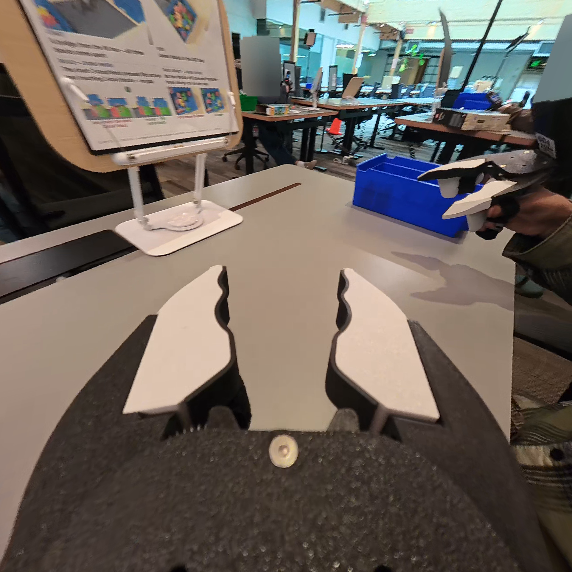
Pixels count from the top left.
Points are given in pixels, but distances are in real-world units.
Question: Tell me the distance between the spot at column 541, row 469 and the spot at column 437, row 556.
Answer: 36.9 centimetres

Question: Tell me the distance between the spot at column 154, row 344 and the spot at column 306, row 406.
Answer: 21.7 centimetres

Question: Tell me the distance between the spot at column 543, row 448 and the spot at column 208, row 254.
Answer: 53.2 centimetres

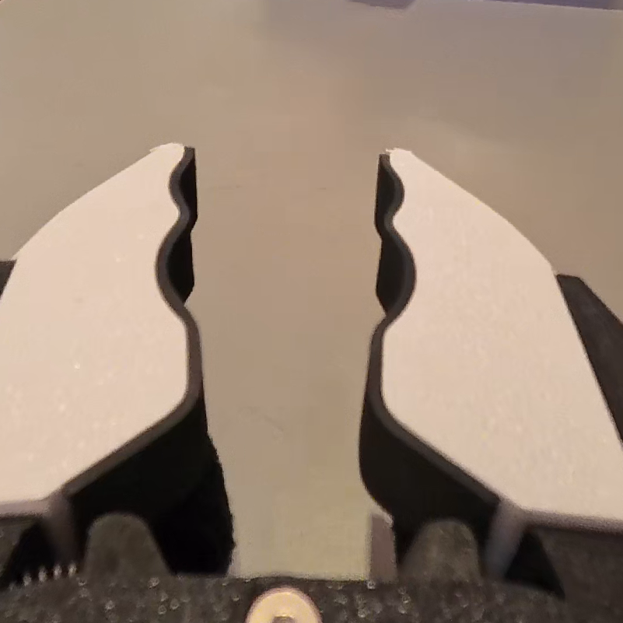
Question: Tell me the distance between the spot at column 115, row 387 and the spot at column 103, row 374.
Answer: 0.3 centimetres

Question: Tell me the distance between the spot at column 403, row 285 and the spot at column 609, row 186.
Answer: 26.2 centimetres

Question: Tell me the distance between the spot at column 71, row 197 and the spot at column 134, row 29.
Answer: 18.2 centimetres

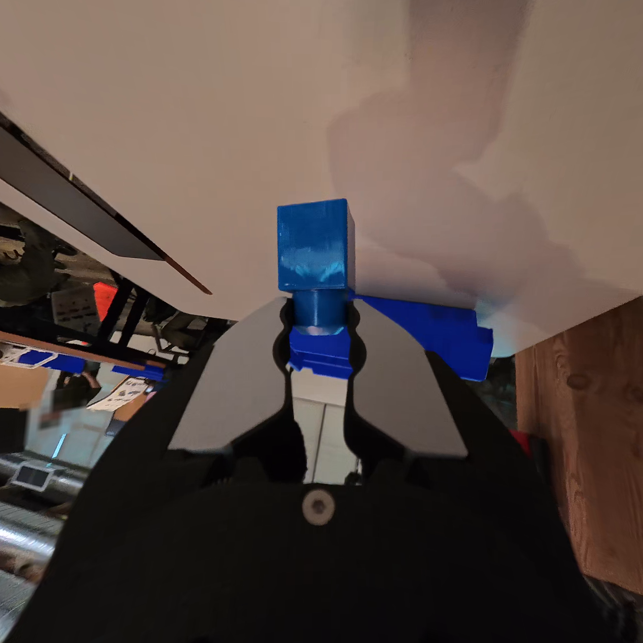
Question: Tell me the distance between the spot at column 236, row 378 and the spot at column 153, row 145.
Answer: 24.2 centimetres

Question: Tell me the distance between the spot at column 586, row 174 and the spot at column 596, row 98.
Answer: 5.1 centimetres

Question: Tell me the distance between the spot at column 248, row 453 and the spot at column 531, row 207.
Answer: 25.7 centimetres

